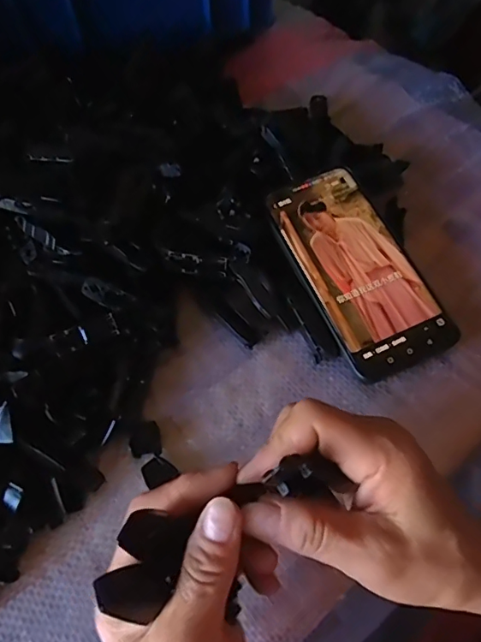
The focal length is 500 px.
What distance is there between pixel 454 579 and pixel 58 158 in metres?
0.362

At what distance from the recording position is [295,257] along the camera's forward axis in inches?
14.16

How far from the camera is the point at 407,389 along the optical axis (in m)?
0.327

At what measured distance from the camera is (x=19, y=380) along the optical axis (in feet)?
0.996

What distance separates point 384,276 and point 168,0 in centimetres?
35.0

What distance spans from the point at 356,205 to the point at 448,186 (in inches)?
4.28

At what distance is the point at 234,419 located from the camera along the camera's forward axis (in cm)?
32.4

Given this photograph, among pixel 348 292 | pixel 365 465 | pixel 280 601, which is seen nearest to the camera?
pixel 365 465

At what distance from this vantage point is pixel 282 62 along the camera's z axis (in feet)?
1.731

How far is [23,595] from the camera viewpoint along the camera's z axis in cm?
27.2

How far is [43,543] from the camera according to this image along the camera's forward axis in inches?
11.23

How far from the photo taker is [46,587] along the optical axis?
275 millimetres

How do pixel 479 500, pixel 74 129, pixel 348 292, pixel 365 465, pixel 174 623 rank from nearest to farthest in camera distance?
pixel 174 623 < pixel 365 465 < pixel 479 500 < pixel 348 292 < pixel 74 129

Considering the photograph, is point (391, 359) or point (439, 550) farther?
point (391, 359)

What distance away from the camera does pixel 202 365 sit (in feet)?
1.145

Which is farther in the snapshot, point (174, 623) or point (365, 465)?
point (365, 465)

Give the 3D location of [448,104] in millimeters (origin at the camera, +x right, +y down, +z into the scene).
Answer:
(206, -214, 492)

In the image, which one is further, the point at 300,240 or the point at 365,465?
the point at 300,240

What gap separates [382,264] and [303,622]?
9.06 inches

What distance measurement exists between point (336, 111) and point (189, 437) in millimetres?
336

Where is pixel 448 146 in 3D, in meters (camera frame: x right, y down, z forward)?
(0.188, -0.158, 0.451)

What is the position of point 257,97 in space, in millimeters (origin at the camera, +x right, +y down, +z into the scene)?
(17, -224, 498)

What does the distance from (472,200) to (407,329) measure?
15.7 centimetres
